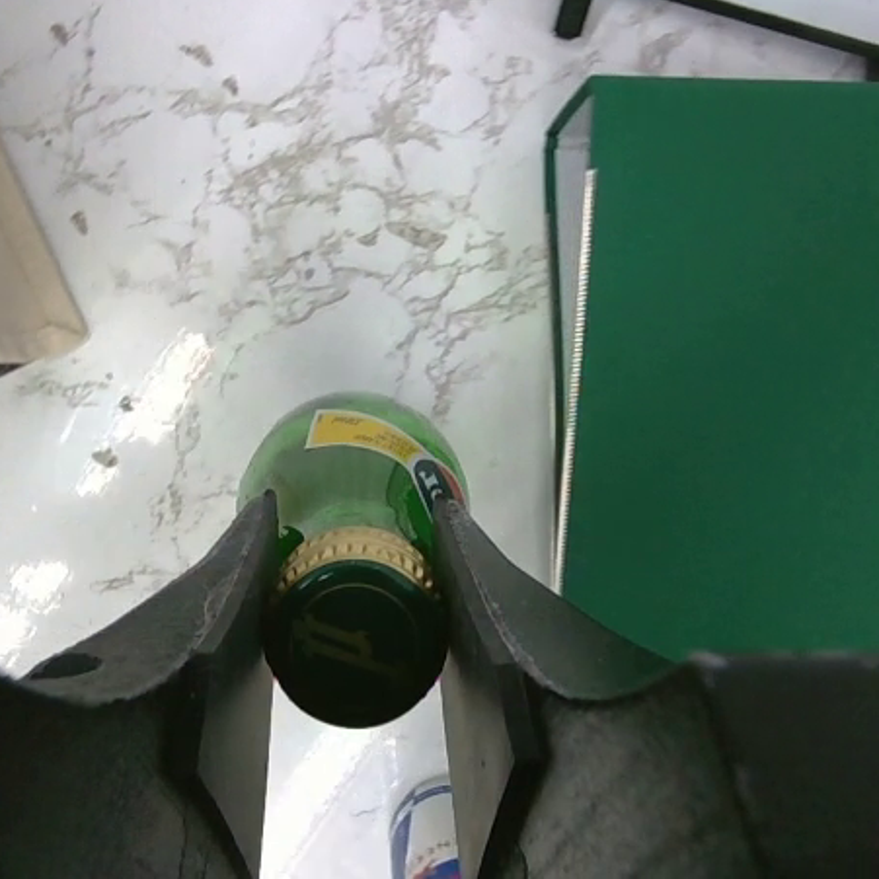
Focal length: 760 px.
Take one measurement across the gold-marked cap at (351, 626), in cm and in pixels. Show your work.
Physical size ≈ 2.0 cm
Edges: (266, 626), (445, 626)
Apparent size = 445 - 266 = 179 px
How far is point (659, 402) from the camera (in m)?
0.29
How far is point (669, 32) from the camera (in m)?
0.34
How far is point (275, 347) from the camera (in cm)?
33.4
